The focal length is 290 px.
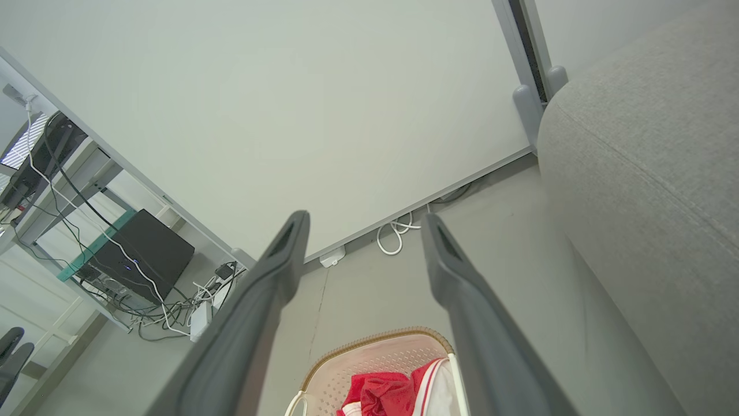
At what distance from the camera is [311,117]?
0.692 m

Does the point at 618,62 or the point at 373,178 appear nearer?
the point at 618,62

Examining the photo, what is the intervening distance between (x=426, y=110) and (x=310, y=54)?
0.964 feet

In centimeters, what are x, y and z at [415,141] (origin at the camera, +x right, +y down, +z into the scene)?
(12.5, -16.8, 72.8)

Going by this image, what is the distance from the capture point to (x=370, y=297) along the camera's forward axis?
0.790 metres

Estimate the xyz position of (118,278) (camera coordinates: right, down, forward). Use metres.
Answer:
(-1.408, 0.407, 1.541)

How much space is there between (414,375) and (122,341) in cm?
208.3

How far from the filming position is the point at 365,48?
605 mm

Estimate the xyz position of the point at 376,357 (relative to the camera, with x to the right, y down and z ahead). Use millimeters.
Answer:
(15, 279, 515)

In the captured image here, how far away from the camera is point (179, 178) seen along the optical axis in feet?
2.606

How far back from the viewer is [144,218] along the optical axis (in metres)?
1.871

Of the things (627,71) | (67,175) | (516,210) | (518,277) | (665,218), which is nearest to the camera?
(665,218)

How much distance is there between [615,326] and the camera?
43.7 cm

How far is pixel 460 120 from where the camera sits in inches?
27.46

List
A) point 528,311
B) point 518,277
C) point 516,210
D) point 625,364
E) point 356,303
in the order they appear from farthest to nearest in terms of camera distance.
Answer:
point 356,303, point 516,210, point 518,277, point 528,311, point 625,364

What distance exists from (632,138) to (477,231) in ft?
1.658

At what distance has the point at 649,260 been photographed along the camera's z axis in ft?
0.750

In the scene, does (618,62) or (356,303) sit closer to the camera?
(618,62)

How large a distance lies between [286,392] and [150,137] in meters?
0.753

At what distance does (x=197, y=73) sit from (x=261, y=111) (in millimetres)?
158

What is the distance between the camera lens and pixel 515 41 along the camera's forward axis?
1.955ft

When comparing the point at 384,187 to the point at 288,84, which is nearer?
the point at 288,84

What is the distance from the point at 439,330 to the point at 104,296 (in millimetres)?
2072
